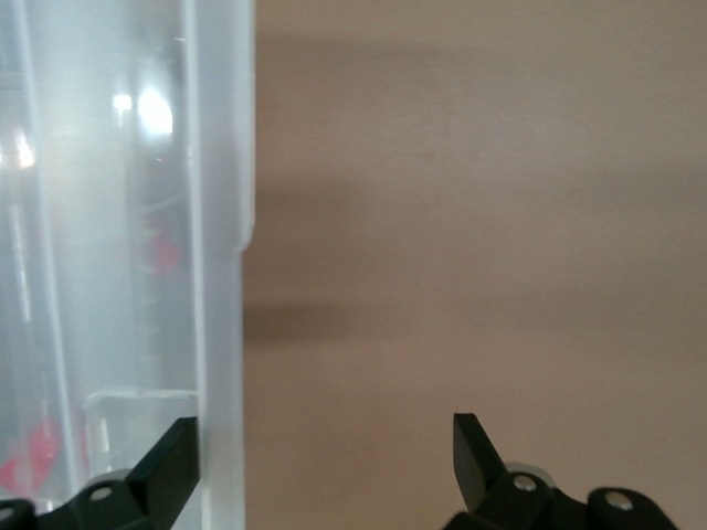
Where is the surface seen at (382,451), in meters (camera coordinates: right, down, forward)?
(0.021, 0.150, 0.346)

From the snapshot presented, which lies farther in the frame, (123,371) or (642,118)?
(642,118)

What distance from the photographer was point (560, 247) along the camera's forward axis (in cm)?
31.4

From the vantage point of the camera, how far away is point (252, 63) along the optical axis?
0.911 ft

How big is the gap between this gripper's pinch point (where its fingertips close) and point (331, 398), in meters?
0.176

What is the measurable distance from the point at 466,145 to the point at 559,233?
0.095 m

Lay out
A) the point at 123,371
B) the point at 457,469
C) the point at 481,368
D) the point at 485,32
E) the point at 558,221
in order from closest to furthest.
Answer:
1. the point at 457,469
2. the point at 123,371
3. the point at 485,32
4. the point at 558,221
5. the point at 481,368

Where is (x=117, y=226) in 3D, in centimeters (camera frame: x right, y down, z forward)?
(-13.3, -2.2, 23.7)

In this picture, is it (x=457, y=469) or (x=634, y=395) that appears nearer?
(x=457, y=469)

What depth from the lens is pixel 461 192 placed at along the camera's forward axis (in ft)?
0.991

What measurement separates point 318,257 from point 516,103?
0.567 feet

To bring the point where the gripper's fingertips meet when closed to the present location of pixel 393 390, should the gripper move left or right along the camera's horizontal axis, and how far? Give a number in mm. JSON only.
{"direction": "right", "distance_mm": 40}

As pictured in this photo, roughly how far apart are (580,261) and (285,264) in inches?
8.58

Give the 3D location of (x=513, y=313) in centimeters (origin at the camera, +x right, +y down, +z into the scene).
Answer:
(11.9, 3.5, 32.4)

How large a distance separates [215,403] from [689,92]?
1.169ft

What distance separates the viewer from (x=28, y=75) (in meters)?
0.220

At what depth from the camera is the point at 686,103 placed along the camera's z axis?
29.4 centimetres

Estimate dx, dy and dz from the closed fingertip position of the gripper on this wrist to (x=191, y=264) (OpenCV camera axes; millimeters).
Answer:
(-81, -61, 74)

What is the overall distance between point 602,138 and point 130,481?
33.1 centimetres

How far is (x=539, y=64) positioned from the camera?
0.932 ft

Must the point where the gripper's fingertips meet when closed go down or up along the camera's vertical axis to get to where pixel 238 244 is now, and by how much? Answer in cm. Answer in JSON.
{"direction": "up", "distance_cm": 6.9}

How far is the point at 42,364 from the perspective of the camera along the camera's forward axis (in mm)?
249

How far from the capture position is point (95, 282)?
24.3cm

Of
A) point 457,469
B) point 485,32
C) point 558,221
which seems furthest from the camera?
point 558,221

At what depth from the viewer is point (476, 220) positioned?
0.307 m

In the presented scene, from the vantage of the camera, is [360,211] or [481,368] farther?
[481,368]

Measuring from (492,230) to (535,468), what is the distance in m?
0.208
